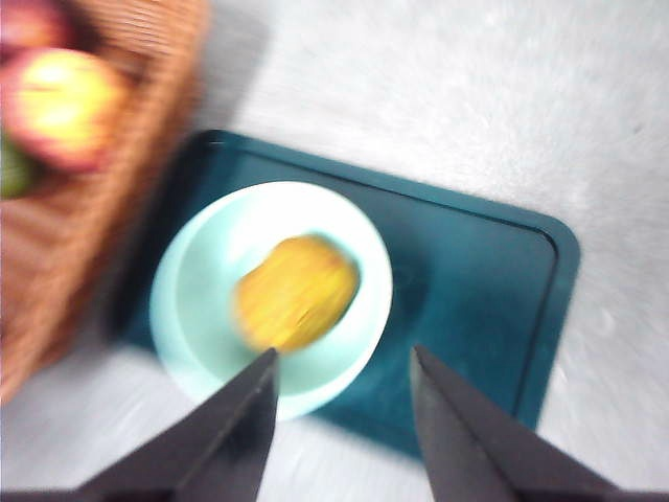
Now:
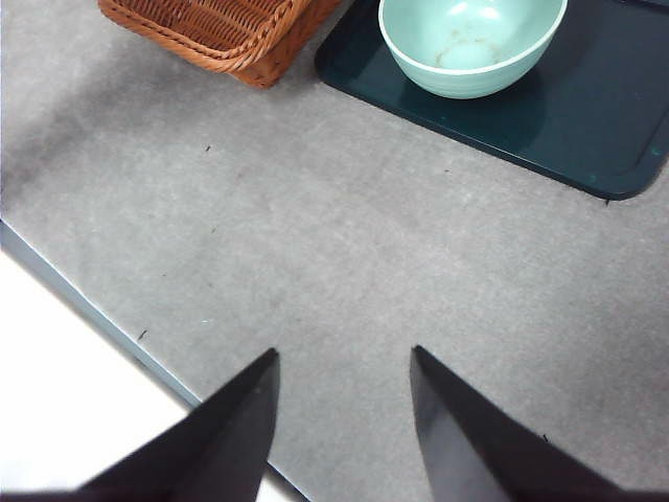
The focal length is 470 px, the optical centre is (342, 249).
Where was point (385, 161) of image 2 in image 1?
hidden
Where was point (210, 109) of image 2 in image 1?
out of view
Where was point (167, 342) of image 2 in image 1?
out of view
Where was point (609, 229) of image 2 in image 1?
out of view
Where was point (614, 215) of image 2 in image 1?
out of view
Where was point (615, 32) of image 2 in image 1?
[455, 254]
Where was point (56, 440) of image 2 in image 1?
out of view
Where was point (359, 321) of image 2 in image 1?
out of view
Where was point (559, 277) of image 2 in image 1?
out of view
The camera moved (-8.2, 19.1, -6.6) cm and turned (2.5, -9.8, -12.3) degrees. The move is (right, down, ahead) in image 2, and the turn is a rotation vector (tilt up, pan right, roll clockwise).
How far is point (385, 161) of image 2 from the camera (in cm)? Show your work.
Same point in image 1: hidden, so can't triangulate
Depth ≈ 35.0 cm
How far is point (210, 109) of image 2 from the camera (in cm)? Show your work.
Same point in image 1: out of view, so can't triangulate
Depth ≈ 40.9 cm
